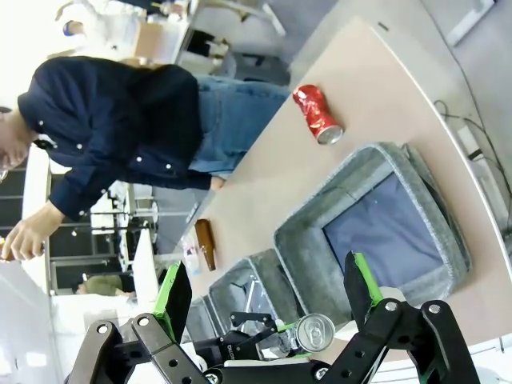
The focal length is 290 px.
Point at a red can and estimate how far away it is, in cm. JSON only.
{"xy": [318, 114], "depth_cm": 51.6}
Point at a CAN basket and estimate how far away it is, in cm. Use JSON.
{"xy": [360, 171], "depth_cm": 42.4}
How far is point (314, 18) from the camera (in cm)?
157.4
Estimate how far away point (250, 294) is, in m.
0.815
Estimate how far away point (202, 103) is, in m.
0.821
